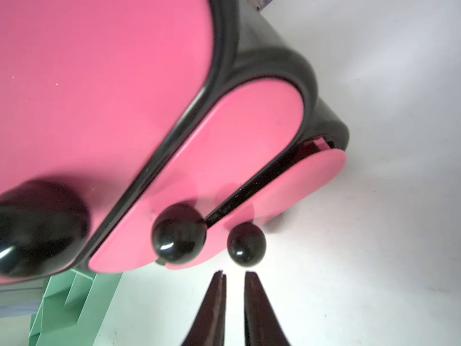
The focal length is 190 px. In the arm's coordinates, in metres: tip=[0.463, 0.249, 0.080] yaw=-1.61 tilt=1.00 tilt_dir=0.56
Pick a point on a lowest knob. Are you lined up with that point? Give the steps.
Lowest knob: pixel (247, 248)
Where the gripper would land if it went straight down: (299, 266)
Gap right in the image ≈ -0.013 m
Gap up in the image ≈ 0.014 m
Image right, in the arm's axes = (cos(yaw), sin(yaw)) = (cos(-1.61), sin(-1.61)) = (-0.039, -0.999)
Image up, in the arm's axes = (-sin(yaw), cos(yaw)) = (0.999, -0.039)
Move = gap right × image right + gap up × image up = -0.013 × (-0.039, -0.999) + 0.014 × (0.999, -0.039) = (0.014, 0.012) m
New position = tip + move = (0.463, 0.249) + (0.014, 0.012) = (0.477, 0.261) m
Distance to move = √(0.014² + 0.012²) = 0.018 m
Lined up (within 0.02 m)? 0.018 < 0.02, so yes
